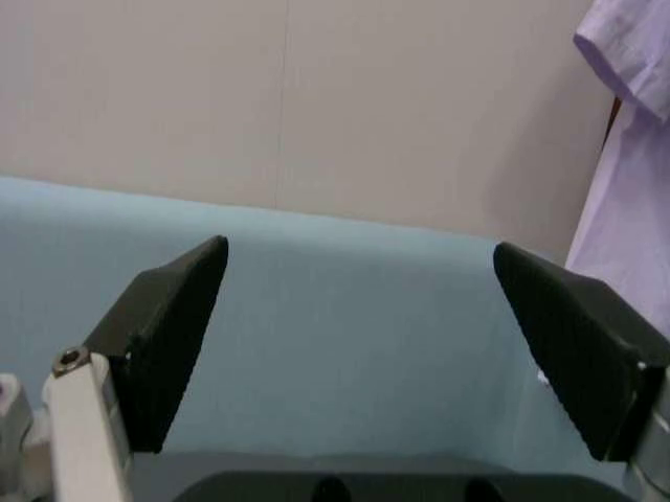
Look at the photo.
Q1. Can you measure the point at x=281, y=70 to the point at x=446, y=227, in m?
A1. approx 0.423m

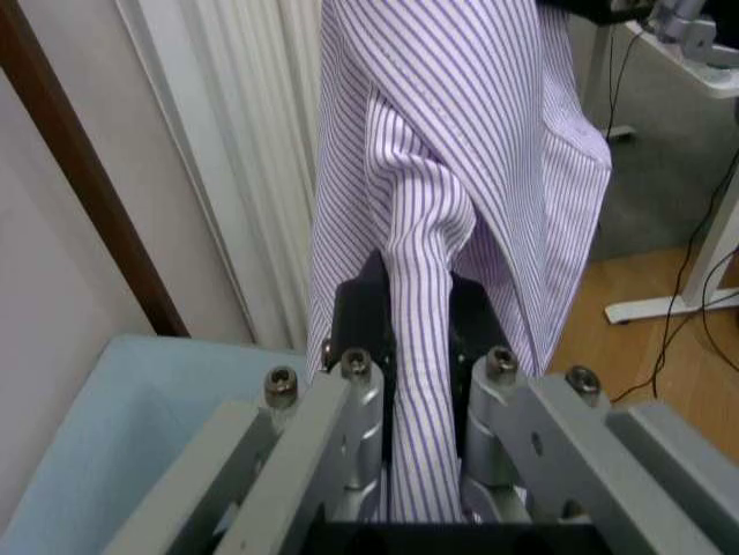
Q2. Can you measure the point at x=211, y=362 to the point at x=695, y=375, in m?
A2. approx 1.422m

